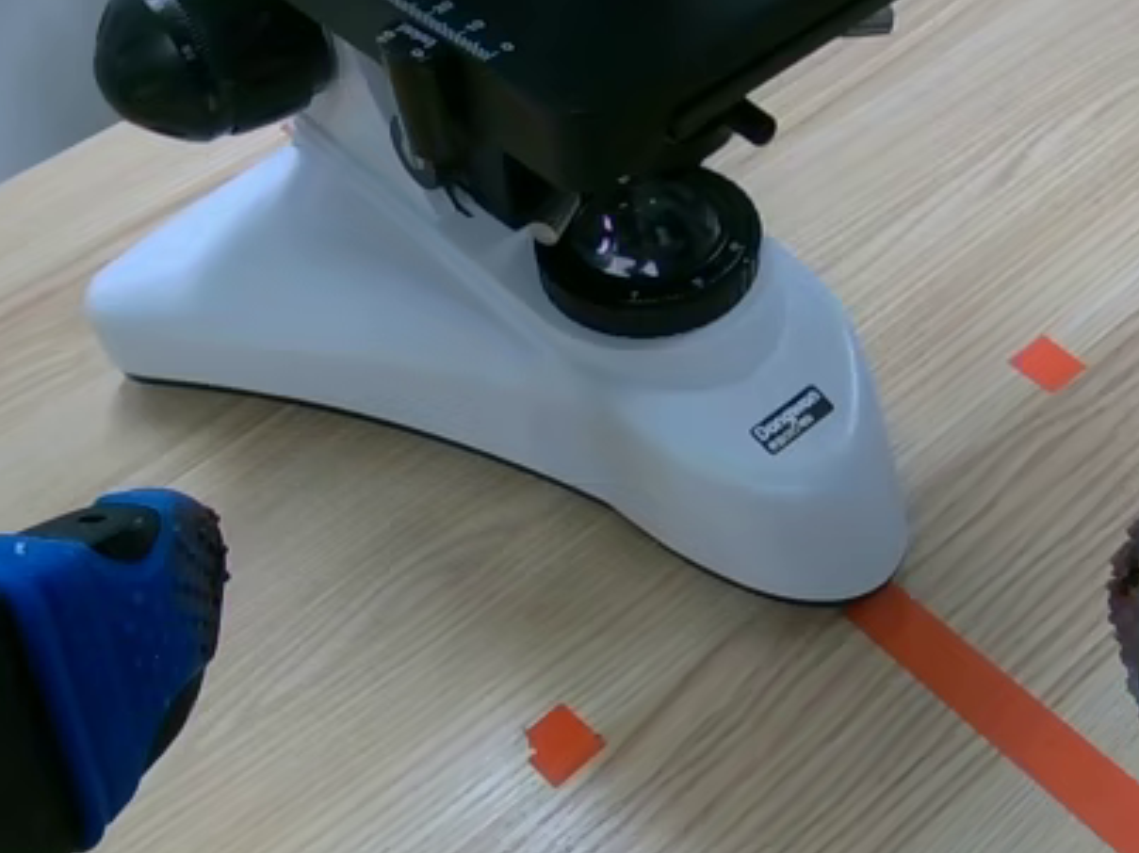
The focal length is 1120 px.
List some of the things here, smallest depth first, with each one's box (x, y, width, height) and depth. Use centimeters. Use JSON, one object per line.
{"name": "small orange tape square", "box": [526, 706, 79, 82], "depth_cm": 32.3}
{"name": "small orange tape square", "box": [1012, 336, 73, 57], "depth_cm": 38.3}

